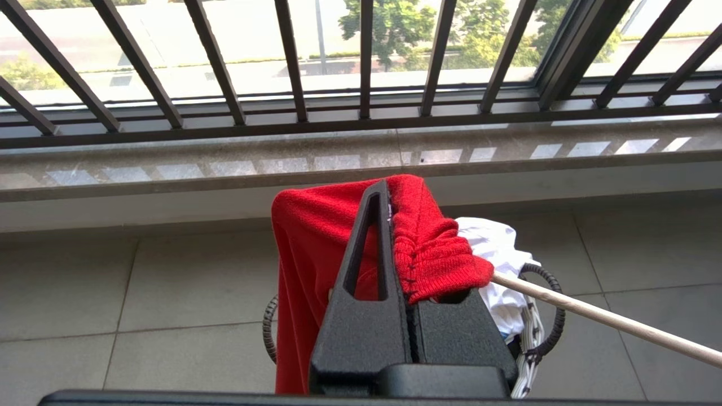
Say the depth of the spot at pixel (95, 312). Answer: Roughly 893mm
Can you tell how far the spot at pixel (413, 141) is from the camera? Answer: Roughly 811mm
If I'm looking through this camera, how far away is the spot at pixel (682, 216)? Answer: Roughly 1033mm
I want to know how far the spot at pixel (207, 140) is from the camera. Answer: Roughly 808mm
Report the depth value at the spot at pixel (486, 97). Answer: Roughly 745mm
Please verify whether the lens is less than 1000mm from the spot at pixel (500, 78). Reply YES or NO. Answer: YES
